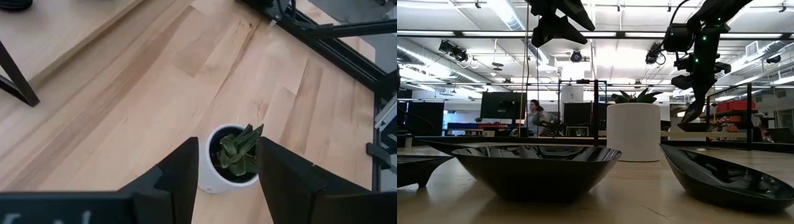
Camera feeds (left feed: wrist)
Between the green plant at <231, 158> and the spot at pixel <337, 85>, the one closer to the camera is the green plant at <231, 158>.
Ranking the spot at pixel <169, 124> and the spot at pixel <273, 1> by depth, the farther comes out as the spot at pixel <273, 1>.
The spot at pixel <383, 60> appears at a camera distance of 239 centimeters.
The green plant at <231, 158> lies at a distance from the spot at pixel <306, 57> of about 38 centimeters.
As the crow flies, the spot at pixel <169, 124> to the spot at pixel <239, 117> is 12 centimeters.
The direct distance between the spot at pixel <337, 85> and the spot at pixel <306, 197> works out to 53 centimeters.
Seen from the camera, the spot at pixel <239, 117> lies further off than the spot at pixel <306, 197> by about 31 centimeters.
